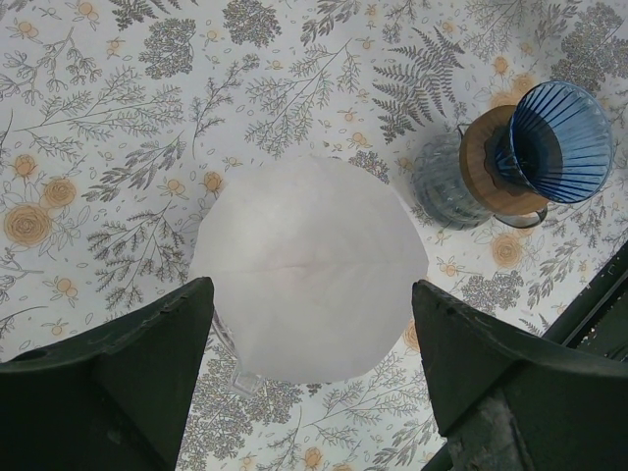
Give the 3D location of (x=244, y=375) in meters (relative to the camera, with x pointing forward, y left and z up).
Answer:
(0.387, 0.072, -0.138)

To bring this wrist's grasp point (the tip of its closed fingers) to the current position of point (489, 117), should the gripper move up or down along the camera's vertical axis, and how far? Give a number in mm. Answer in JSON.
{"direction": "up", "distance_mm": 127}

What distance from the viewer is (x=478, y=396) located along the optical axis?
8.9cm

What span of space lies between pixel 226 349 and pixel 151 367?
305 millimetres

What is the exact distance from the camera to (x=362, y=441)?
1.337 ft

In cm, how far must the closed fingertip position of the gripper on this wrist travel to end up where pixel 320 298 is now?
3.3

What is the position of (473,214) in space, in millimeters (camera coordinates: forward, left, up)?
(380, -157, 25)

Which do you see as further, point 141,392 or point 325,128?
point 325,128

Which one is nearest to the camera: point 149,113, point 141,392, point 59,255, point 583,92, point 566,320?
point 141,392

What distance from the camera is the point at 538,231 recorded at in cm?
46.5

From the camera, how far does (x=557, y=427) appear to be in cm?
6.1

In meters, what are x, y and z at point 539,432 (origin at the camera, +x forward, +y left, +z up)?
(0.065, -0.039, -0.033)

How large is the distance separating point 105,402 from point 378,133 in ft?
1.321

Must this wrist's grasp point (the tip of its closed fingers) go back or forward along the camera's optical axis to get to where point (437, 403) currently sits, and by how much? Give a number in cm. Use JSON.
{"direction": "back", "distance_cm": 3.0}

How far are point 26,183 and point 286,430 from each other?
349 millimetres

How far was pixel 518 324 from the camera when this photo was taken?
0.453m

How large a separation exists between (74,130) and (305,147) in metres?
0.228

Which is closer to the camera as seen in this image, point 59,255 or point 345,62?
point 59,255

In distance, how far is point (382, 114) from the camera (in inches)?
17.02

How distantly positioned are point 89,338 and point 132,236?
1.029ft

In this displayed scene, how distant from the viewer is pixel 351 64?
0.429 meters

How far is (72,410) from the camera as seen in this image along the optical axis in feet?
0.210

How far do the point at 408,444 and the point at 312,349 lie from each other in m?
0.315

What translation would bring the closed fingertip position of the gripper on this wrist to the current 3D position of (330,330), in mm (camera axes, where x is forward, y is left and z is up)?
(31, -9, -23)

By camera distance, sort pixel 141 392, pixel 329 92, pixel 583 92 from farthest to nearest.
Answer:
1. pixel 329 92
2. pixel 583 92
3. pixel 141 392

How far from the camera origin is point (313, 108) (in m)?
0.417

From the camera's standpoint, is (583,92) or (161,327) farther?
(583,92)
